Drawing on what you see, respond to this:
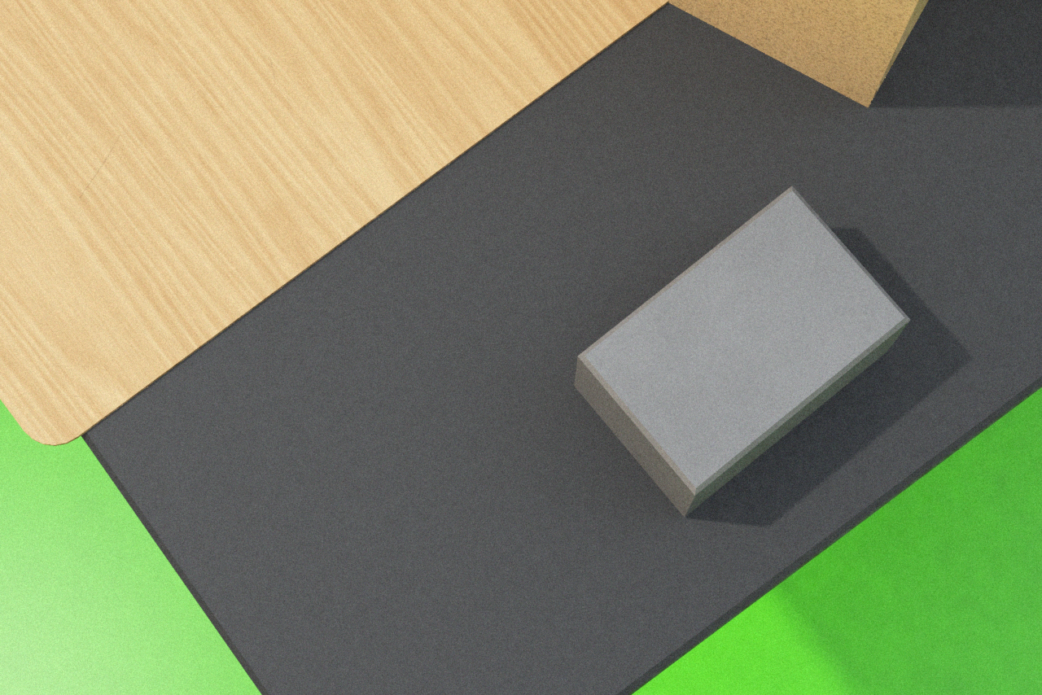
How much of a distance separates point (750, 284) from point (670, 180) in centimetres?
6.3

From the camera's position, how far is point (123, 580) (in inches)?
53.87

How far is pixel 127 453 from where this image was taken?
613 millimetres

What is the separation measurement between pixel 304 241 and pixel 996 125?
213mm

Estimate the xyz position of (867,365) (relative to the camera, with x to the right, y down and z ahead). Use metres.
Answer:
(0.101, 0.005, 0.611)

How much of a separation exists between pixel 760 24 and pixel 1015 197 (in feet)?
0.306

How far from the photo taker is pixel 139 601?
136.5 cm

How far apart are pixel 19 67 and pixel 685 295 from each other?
0.219m

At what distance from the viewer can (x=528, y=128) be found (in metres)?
0.636

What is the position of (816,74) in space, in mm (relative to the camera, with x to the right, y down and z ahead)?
(90, -83, 636)

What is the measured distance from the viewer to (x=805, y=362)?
22.72 inches

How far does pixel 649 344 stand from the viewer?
1.897 ft

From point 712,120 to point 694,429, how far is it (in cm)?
11.3

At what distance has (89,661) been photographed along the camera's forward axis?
4.449 ft

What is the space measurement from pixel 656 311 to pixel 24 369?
188 millimetres

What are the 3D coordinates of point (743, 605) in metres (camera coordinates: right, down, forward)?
(0.064, 0.075, 0.604)

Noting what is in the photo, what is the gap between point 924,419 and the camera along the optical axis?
2.019 feet

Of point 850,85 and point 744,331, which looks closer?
point 744,331

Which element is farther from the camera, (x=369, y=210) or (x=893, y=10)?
(x=369, y=210)

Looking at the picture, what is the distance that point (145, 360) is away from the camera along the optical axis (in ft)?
2.027
